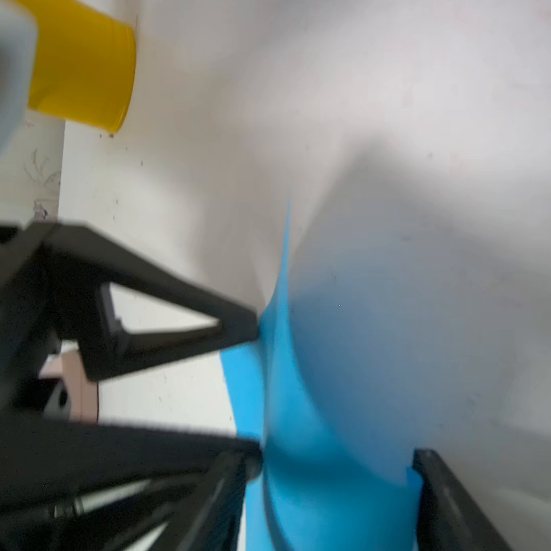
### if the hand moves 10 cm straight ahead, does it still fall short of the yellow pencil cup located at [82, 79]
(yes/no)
Yes.

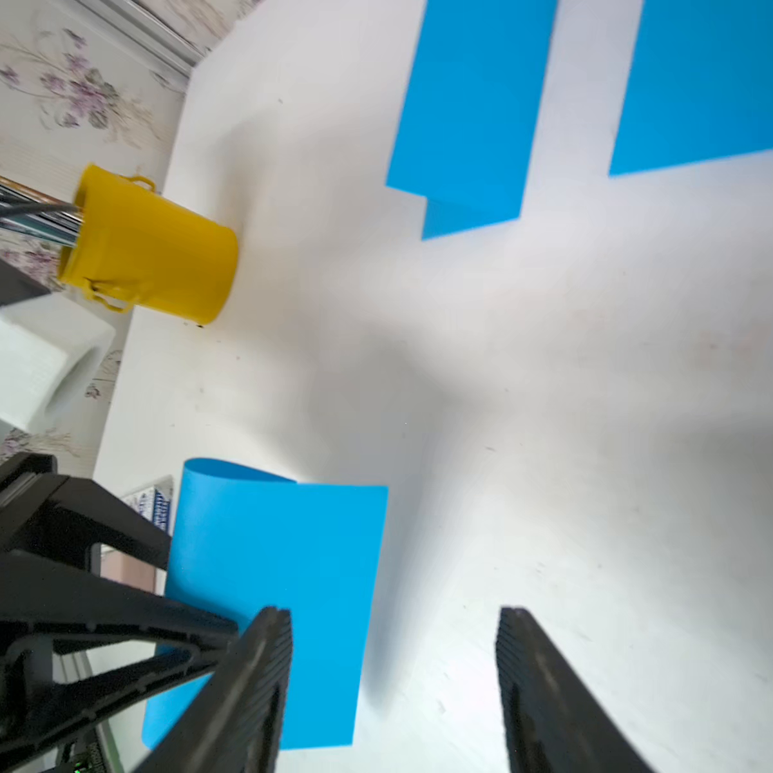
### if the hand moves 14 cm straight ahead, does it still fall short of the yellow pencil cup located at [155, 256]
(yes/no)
Yes.

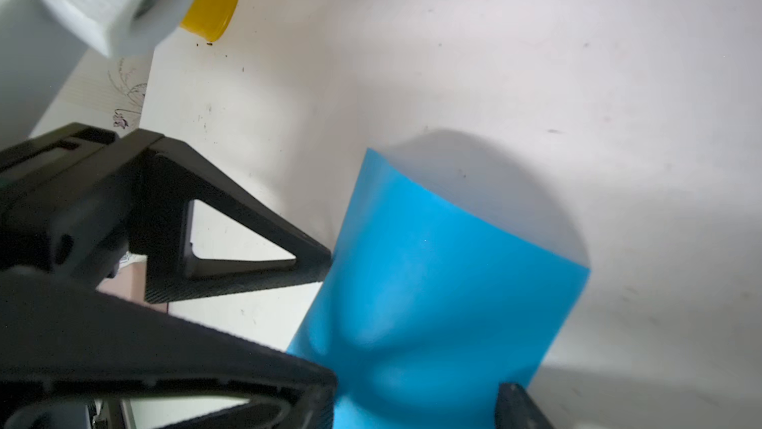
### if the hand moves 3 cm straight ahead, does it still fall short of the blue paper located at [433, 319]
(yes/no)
No.

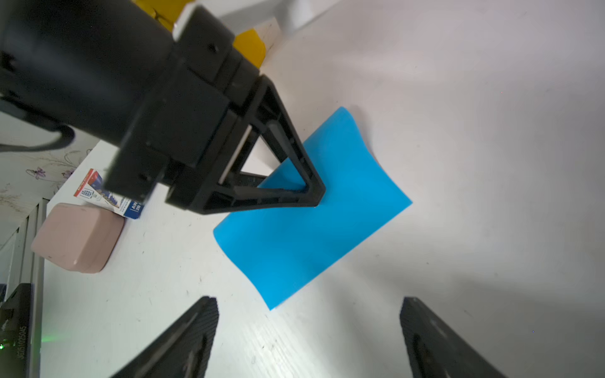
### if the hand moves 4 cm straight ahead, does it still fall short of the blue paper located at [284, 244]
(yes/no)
Yes.

